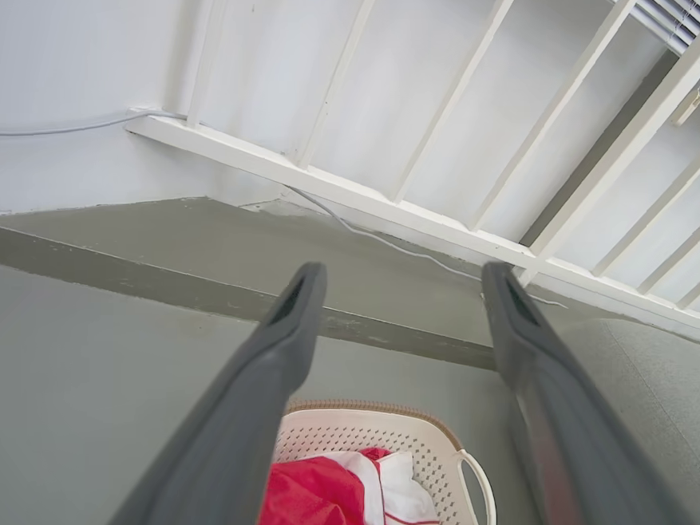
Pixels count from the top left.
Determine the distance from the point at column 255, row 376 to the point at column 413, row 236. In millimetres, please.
roughly 1041 millimetres
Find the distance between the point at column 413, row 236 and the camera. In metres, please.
roughly 1.091 metres
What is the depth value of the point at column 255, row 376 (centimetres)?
roughly 7.4 centimetres
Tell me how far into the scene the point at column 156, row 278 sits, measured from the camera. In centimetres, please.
roughly 68.9 centimetres
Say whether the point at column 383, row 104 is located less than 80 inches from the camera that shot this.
yes
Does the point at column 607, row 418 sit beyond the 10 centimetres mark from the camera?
no
